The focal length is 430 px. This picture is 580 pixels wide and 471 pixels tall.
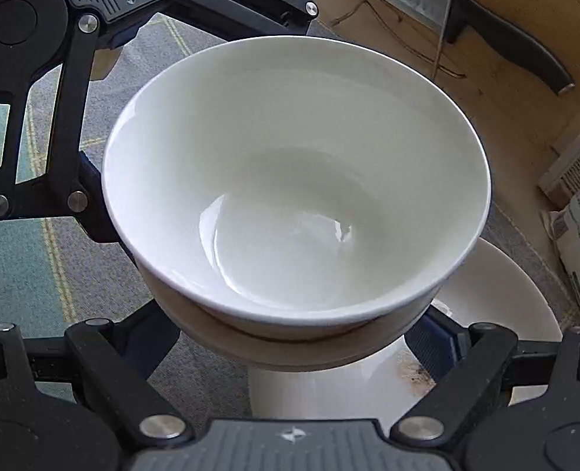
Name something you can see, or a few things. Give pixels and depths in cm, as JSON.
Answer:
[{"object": "plates", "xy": [502, 301], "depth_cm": 22.2}]

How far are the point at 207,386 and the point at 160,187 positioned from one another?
0.142 meters

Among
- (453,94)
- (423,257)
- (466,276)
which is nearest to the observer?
(423,257)

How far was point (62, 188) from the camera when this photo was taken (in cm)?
12.6

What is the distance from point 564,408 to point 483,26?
1.090ft

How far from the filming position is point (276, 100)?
0.460ft

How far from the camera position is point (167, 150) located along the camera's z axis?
0.123 m

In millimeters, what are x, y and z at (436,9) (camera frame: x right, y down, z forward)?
(131, -197, 334)

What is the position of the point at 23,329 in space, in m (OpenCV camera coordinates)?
(-0.157, 0.059, 0.221)

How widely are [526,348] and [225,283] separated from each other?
81 millimetres

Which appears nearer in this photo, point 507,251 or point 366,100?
point 366,100

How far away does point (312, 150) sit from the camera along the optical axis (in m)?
0.145

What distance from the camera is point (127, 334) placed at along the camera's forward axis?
10.4 centimetres

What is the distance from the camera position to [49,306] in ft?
0.760

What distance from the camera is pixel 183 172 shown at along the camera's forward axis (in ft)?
0.423

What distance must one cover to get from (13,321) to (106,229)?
14.2 cm

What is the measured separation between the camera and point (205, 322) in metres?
0.098

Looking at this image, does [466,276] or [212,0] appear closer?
[212,0]
